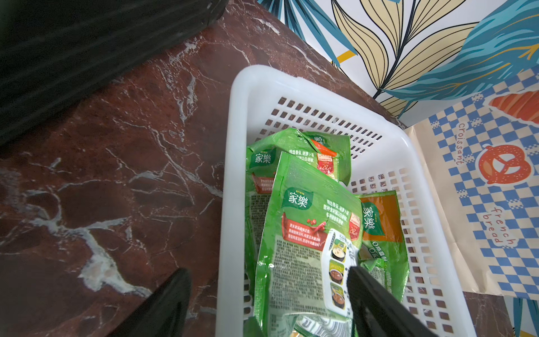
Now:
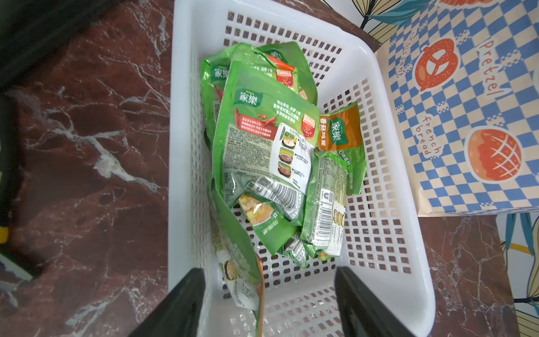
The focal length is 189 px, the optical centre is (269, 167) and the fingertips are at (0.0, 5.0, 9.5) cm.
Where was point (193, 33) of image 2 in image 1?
[247, 120]
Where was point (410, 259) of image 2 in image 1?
out of view
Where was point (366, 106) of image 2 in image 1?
[405, 197]
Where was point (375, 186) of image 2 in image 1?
[419, 287]
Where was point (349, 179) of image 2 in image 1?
[386, 280]
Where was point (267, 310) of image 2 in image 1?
out of view
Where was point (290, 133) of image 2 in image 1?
[340, 240]
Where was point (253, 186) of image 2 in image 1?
[300, 320]
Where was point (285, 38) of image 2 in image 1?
[331, 123]
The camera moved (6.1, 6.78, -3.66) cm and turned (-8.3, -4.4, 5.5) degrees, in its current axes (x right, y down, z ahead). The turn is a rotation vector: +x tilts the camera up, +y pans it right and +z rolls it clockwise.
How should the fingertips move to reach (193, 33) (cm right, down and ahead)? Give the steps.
Match in image 1: (247, 120)
Lens distortion: small, but non-square pixels can throw off triangulation
Estimated depth ~ 18.1 cm
Right of the camera ~ -7.3 cm
Down from the camera ~ -12.1 cm
Offset = (right, down, depth) - fingertips = (-7.3, -12.1, 18.1) - (0.0, 5.0, 9.5) = (-7.3, -17.1, 8.6) cm
Between the fingers? no
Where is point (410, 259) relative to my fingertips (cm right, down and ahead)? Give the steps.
Match in image 1: out of view, so can't triangulate
Estimated depth ~ 22.3 cm
Right of the camera ~ 16.7 cm
Down from the camera ~ 10.1 cm
Offset = (right, down, depth) - fingertips = (16.7, 10.1, 22.3) - (0.0, 5.0, 9.5) = (16.7, 5.1, 12.8) cm
Between the fingers? no
